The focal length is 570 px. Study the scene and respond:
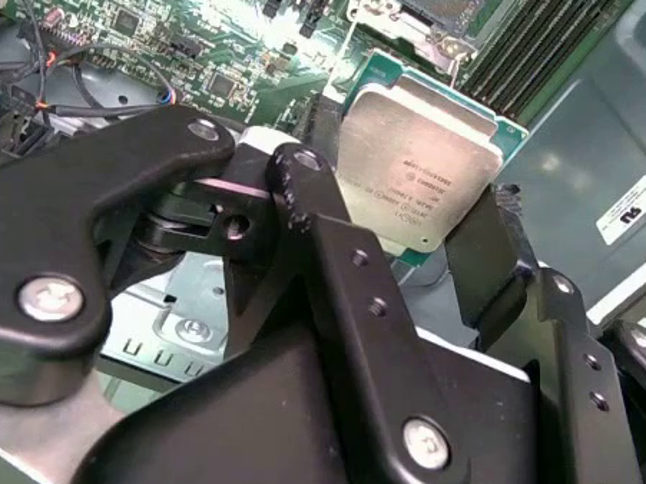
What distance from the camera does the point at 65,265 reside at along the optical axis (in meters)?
0.068

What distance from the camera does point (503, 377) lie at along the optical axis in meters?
0.090

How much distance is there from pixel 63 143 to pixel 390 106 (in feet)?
0.245

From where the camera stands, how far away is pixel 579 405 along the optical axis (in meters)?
0.082

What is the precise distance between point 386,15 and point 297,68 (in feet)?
0.192

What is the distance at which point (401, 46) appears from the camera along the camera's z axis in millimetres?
297

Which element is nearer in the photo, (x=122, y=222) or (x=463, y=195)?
(x=122, y=222)

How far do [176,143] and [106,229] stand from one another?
2.2 cm

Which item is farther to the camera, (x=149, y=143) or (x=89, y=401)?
(x=149, y=143)

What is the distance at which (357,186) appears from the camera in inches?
5.84

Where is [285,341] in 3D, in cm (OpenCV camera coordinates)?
(-0.5, 1.3, 7.7)

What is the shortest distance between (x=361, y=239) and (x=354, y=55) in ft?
0.767

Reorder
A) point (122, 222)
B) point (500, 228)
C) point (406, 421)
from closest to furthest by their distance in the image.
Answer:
point (406, 421) < point (122, 222) < point (500, 228)

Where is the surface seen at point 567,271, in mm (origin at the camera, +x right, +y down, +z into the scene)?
(107, 13, 241)

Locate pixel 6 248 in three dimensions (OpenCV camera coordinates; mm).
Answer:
(-35, 1, 66)

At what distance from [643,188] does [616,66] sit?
84 mm

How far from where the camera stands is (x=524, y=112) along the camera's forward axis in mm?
313

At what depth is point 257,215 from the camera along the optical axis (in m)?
0.108

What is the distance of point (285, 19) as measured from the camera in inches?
11.41

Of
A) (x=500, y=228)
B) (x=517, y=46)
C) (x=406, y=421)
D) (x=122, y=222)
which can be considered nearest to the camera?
(x=406, y=421)

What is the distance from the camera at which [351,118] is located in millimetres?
136

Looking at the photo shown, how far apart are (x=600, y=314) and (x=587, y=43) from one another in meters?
0.160

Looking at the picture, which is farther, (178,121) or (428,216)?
(428,216)
